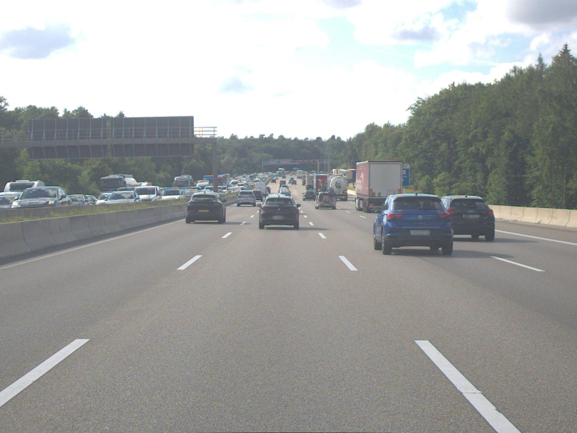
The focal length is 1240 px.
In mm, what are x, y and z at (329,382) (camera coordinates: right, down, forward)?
(331, 1347, 10119)

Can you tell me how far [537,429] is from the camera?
26.6 ft

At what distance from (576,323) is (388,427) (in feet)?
22.4

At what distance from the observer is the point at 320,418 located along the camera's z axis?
862 centimetres

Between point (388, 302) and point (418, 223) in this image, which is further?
point (418, 223)

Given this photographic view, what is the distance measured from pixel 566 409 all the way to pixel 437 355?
318cm

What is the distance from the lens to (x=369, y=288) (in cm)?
2010

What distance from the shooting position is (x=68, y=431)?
789 cm

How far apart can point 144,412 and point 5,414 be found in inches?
37.5

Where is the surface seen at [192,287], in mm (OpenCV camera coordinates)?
(-1590, 1150, 20336)

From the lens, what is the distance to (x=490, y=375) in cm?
1051

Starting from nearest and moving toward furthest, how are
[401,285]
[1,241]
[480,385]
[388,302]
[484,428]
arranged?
[484,428] < [480,385] < [388,302] < [401,285] < [1,241]

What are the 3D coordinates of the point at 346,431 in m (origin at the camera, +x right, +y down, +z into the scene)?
(0.37, 1.37, 7.93)

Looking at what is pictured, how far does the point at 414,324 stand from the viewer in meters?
14.6

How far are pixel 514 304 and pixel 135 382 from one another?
28.2 feet

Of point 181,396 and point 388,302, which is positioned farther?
point 388,302

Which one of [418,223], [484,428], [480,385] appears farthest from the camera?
[418,223]

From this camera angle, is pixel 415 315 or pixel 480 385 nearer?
pixel 480 385

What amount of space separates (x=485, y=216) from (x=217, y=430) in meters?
31.9

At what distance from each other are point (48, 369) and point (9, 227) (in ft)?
60.2

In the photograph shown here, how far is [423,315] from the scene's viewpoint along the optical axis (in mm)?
15610

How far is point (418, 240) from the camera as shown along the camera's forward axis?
97.1 feet

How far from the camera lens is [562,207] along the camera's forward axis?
59.5 metres
